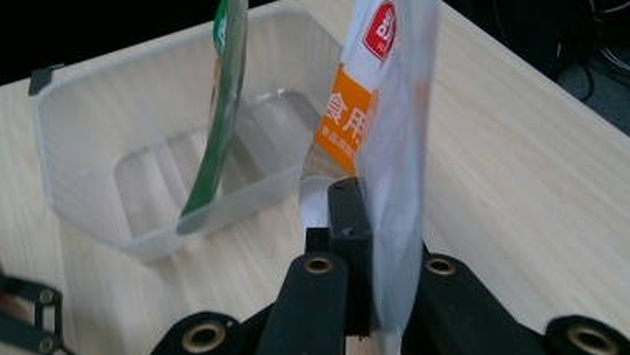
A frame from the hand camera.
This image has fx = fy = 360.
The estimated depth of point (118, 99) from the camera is 12.5 inches.
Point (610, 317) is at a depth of 10.1 inches.
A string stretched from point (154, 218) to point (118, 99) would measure 4.3 inches.
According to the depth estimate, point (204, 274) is 11.4 inches from the camera.
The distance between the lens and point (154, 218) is 12.6 inches.
